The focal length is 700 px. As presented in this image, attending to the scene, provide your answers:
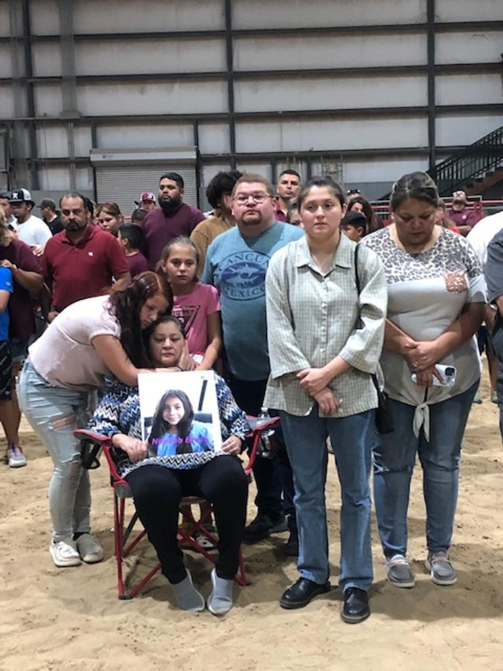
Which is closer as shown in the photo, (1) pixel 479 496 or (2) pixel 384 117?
(1) pixel 479 496

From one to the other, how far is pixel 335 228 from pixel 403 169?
12.9m

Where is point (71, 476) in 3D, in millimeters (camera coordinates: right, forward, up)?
(-760, 2957, -596)

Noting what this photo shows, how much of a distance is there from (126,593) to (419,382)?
1.41m

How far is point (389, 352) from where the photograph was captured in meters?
2.59

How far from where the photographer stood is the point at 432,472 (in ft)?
8.84

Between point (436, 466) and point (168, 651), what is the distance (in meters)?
1.18

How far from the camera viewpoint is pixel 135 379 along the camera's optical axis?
8.76 feet

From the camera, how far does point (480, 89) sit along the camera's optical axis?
1449cm

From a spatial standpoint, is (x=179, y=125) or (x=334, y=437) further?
(x=179, y=125)

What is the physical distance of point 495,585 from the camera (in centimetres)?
273

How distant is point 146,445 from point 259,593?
739mm

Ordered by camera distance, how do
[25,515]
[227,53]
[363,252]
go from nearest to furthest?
[363,252]
[25,515]
[227,53]

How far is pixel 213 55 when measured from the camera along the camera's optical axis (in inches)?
564

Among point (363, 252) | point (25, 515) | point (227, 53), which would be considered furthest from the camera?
point (227, 53)

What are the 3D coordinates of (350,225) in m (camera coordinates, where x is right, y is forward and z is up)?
(0.57, 4.03, 0.63)

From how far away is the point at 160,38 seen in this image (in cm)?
1408

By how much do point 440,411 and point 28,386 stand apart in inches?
65.3

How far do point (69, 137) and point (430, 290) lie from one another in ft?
43.8

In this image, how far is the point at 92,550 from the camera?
10.2 feet

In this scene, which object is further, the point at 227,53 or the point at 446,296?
the point at 227,53

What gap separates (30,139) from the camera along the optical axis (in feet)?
47.6

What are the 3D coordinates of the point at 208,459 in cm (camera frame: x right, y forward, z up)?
(-16, 261, -46)
